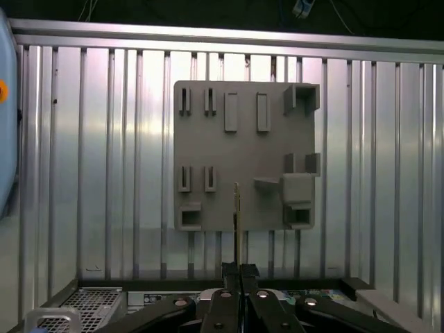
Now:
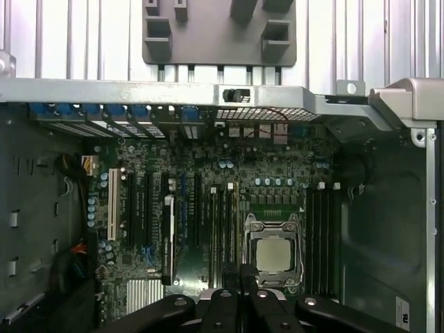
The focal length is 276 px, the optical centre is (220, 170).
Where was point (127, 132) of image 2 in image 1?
hidden
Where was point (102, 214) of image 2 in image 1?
out of view
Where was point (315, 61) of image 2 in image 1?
[331, 221]
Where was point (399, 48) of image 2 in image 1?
[407, 205]
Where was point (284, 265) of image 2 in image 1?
out of view
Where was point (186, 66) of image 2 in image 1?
[214, 233]
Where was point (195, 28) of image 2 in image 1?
[222, 198]
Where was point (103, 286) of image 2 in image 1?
out of view
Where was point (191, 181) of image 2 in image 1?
out of view
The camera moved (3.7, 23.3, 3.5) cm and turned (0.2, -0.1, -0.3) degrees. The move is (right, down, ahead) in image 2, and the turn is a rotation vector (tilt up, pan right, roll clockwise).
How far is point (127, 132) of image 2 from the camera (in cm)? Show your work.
Same point in image 1: hidden, so can't triangulate
Depth ≈ 30.9 cm
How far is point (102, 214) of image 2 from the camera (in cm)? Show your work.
Same point in image 1: out of view, so can't triangulate
Depth ≈ 33.7 cm
